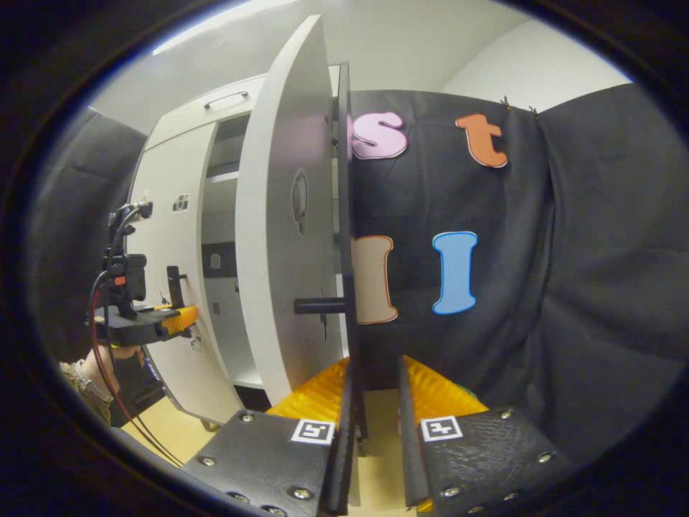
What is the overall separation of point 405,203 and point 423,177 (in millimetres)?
116

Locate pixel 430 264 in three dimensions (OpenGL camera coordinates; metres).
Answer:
(0.262, -0.021, -0.662)

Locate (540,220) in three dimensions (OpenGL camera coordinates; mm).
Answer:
(693, 166, -589)

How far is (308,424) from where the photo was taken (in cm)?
6.4

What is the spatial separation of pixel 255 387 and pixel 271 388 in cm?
40.1

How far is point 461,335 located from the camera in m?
0.673

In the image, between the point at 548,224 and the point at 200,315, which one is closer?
the point at 200,315

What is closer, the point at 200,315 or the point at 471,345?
the point at 200,315

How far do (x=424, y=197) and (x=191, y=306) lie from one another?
2.218ft

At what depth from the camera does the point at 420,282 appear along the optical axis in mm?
670

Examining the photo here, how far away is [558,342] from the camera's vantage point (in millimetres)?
497

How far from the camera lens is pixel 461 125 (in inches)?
24.05

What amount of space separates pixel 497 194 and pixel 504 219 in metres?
0.102

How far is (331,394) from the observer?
96mm

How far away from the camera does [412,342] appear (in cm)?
69.1

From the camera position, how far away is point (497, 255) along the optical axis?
64.2 centimetres

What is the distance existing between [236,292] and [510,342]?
1004mm

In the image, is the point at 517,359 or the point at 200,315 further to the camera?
the point at 517,359

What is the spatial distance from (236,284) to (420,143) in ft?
2.556

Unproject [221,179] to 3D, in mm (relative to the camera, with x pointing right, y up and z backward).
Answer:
(-247, 175, -381)

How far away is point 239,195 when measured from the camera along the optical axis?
9.5cm
